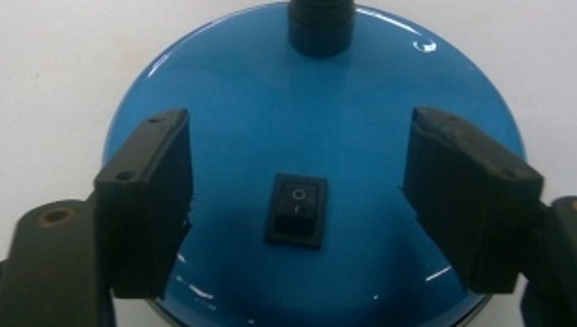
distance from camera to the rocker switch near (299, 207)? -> 4.3 inches
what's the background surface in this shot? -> A plain whitish surface
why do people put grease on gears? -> It cuts friction and wear between the teeth as they mesh.
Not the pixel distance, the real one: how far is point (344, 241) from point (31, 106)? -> 5.5 inches
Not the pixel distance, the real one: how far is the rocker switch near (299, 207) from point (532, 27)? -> 6.6 inches
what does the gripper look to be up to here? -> It seems to be lining up to work the small black part between its fingers.
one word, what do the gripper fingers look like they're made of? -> Plastic
